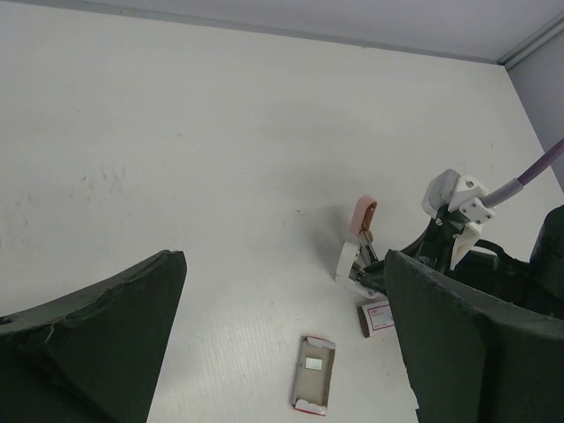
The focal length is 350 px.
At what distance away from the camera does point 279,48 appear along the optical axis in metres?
0.54

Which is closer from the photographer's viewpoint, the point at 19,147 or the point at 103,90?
the point at 19,147

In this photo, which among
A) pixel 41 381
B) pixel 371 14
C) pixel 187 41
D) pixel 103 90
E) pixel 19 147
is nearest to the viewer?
pixel 41 381

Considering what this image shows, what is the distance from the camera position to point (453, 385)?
3.42 inches

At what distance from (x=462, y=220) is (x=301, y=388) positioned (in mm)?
244

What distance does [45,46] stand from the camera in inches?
15.75

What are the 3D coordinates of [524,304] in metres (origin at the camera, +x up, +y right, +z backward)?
(-0.080, 0.208, -0.294)

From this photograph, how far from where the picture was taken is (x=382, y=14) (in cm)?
58.4

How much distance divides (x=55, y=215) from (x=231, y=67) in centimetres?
29.6

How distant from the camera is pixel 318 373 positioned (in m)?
0.39

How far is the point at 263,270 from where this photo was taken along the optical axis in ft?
1.33

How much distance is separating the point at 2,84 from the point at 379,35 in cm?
57.4

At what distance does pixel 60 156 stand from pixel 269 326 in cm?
29.0

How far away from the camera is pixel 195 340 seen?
0.35 m

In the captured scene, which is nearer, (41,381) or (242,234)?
(41,381)

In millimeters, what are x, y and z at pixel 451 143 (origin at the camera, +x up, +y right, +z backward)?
(122, 303, -619)

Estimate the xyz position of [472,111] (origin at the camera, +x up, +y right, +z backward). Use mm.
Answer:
(196, 372, -675)

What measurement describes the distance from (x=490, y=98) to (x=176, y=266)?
790 mm

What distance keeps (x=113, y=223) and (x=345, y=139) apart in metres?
0.34

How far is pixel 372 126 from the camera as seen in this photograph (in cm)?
55.5

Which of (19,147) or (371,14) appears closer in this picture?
(19,147)

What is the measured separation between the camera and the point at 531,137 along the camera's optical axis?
2.382 ft

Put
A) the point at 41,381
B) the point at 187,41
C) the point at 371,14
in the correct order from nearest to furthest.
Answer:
the point at 41,381 < the point at 187,41 < the point at 371,14
